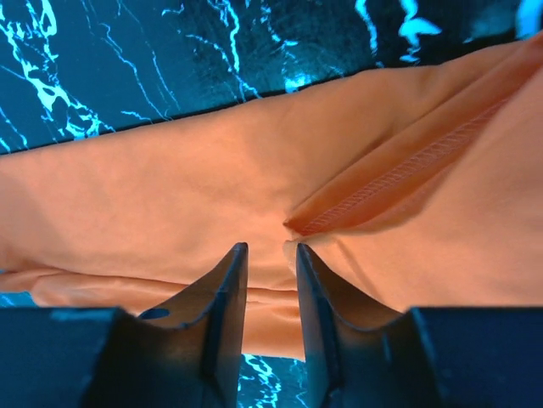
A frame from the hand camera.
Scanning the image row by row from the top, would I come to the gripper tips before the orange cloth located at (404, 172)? no
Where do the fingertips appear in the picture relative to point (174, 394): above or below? above
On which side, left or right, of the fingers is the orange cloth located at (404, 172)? right
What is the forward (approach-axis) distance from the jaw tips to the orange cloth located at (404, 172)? 30 millimetres
